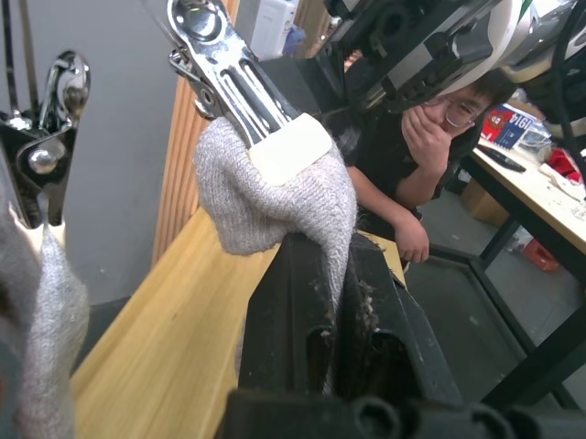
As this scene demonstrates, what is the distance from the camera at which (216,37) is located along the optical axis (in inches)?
3.46

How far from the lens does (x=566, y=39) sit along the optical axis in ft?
0.633

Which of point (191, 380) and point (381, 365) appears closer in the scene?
point (381, 365)

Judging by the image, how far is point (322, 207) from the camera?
0.075 metres

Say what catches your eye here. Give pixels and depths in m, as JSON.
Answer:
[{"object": "person", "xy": [431, 118], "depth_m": 0.706}, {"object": "clip", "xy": [242, 82], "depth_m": 0.086}]

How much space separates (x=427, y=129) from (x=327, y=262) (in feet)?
2.393

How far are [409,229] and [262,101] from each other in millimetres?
860

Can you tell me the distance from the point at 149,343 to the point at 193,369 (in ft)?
0.158

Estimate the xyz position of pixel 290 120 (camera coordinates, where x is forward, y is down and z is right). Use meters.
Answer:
(0.085, -0.024, 0.000)

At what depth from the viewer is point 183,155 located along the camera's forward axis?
0.411 m

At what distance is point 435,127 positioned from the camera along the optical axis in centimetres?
71.4

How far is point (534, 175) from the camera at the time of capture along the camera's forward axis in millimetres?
971

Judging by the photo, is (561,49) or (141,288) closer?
(561,49)

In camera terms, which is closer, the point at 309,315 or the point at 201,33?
the point at 309,315

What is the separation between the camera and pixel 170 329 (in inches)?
13.31

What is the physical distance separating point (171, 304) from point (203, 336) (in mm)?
52

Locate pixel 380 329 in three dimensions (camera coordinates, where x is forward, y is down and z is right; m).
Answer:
(0.060, 0.018, 0.015)

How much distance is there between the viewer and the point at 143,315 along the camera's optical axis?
34.4cm
